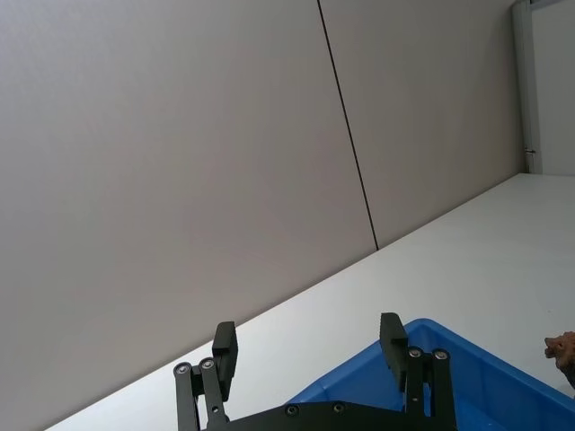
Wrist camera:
Question: If I'm looking through this camera, how far away is point [93, 244]? Report lengths in inches.
Answer: 17.3 inches

Question: Checking: how far is point [426, 276] from my camera right now? Report lengths in inches.
Answer: 21.1 inches

Question: From where the camera stands, is point [32, 312] or point [332, 177] closer?
Answer: point [32, 312]

Question: What's the 3D distance point [32, 312] to point [332, 177]? Report lengths in inches.
Answer: 17.8 inches

Question: whats closer to the camera point [367, 313] or point [423, 241]
Answer: point [367, 313]

Question: I want to know how far point [560, 235] is from the camera. Report lengths in inches.
Answer: 21.1 inches

